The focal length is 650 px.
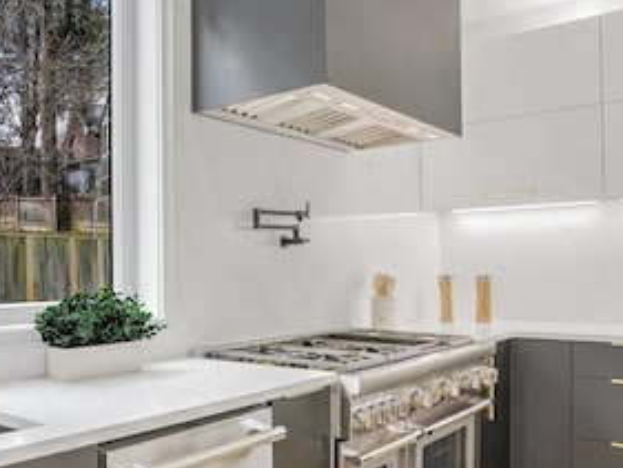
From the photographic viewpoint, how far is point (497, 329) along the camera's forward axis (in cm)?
351

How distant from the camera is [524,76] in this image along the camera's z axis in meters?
3.62

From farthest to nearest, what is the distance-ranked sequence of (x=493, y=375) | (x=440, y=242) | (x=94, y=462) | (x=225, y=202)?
(x=440, y=242) > (x=493, y=375) > (x=225, y=202) > (x=94, y=462)

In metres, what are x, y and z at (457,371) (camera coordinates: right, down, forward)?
(0.55, 0.55, 2.72)

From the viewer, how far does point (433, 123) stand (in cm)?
284

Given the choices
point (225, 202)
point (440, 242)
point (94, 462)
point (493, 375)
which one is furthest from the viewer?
point (440, 242)

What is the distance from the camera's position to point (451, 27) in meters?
3.01

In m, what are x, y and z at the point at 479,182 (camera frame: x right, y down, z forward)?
(0.86, -0.26, 3.71)

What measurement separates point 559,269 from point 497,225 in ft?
1.32

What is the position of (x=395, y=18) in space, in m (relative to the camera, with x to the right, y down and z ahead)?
(0.29, -0.79, 2.54)

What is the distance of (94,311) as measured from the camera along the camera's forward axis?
5.95 feet

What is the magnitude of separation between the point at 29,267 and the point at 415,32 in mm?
1724

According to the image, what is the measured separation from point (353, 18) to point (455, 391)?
1.43m

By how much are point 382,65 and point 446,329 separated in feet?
5.00

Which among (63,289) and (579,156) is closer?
(63,289)

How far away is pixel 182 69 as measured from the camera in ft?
7.67

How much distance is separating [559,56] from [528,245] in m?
1.01

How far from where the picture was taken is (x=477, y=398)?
2909 millimetres

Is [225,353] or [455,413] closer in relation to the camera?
[225,353]

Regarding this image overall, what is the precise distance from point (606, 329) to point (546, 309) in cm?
38

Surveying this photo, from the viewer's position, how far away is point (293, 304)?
2861 millimetres

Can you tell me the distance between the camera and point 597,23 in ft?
11.3
